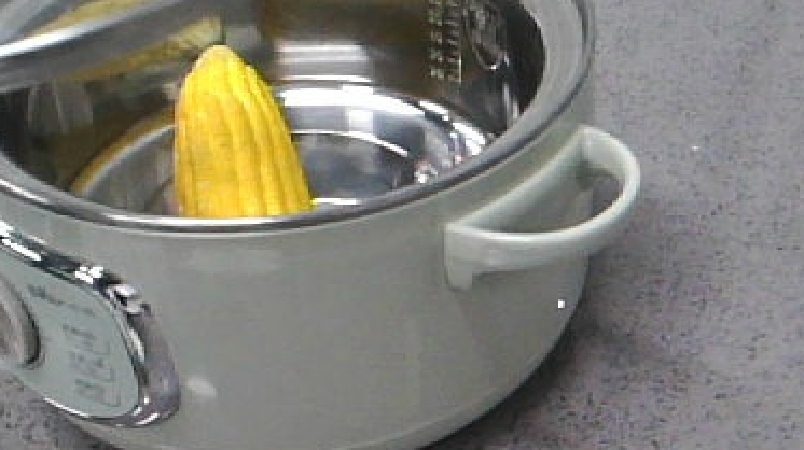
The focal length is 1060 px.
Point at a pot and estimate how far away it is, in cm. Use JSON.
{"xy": [335, 336], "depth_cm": 33.4}
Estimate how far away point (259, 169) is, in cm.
39.7
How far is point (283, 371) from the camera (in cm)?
34.0
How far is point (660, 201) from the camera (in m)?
0.53
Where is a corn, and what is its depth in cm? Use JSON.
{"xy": [238, 166], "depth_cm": 39.5}
